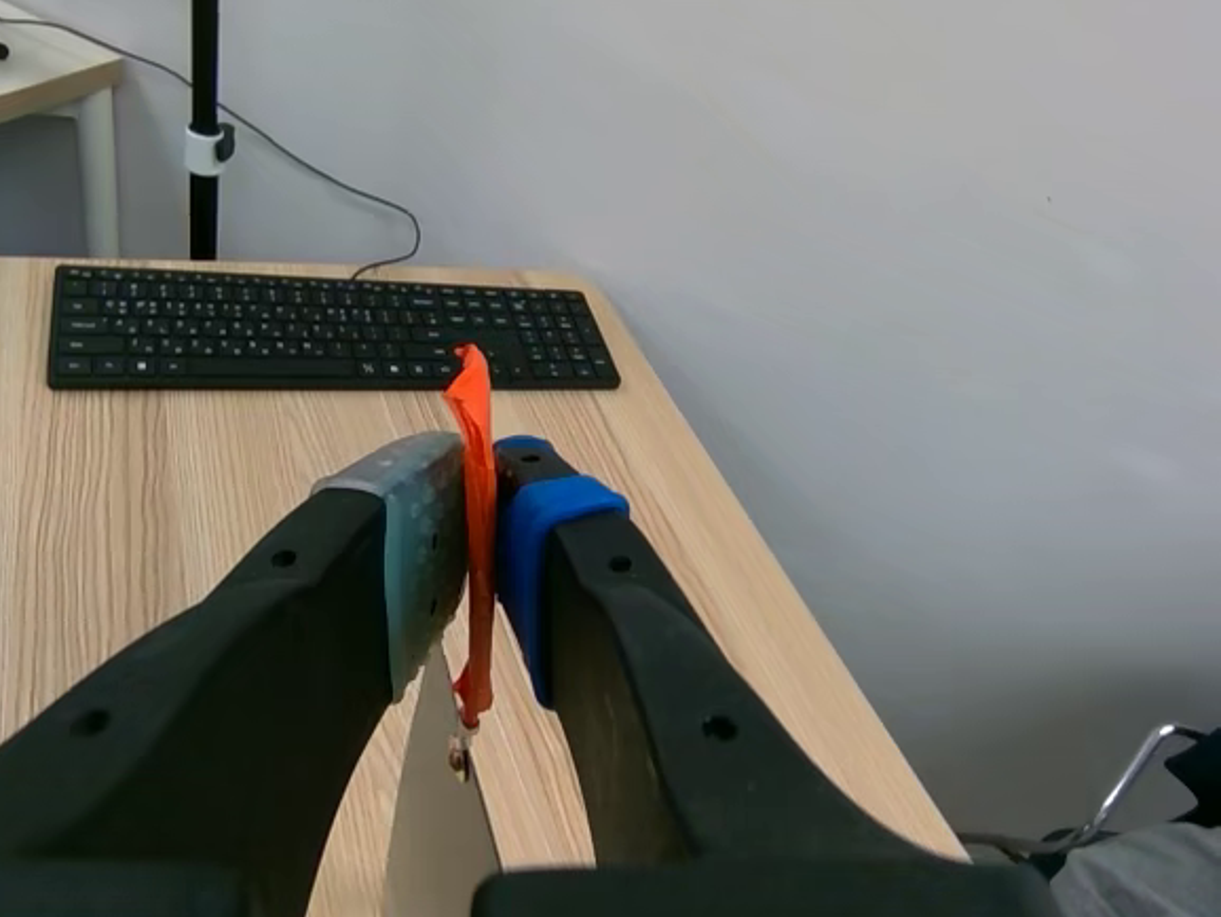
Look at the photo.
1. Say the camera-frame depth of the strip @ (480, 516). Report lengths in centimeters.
That's 12.0 cm.
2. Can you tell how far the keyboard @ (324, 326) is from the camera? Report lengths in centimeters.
That's 60.9 cm.
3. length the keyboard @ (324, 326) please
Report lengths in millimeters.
around 406 mm
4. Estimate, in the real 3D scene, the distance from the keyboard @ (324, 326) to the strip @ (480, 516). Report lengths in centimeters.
~52.4 cm
